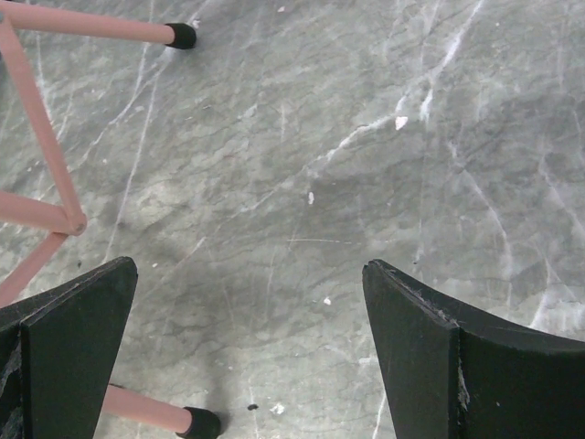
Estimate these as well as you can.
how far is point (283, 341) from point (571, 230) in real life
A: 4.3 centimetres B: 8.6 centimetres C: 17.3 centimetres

C

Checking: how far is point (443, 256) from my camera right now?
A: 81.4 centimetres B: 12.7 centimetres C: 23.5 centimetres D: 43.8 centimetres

C

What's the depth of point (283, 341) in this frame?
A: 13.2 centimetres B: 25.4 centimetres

B

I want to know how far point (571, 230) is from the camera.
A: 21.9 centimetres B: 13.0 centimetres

A

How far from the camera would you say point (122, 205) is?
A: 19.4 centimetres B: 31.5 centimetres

B

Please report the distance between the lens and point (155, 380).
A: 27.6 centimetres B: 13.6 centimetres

A

